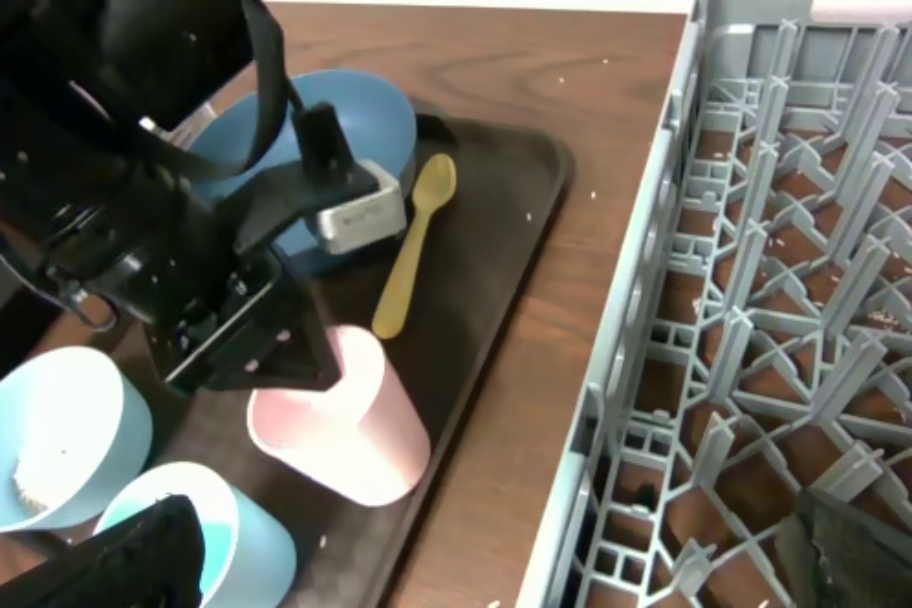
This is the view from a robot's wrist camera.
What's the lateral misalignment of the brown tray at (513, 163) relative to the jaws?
Right by 0.9 in.
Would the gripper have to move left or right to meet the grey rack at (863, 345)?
Right.
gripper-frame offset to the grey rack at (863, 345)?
Right by 6.3 in / down by 1.5 in / forward by 6.0 in.
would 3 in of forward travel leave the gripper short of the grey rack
Yep.
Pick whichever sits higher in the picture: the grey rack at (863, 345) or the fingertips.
The grey rack at (863, 345).
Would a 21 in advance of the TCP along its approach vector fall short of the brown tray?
Nope.
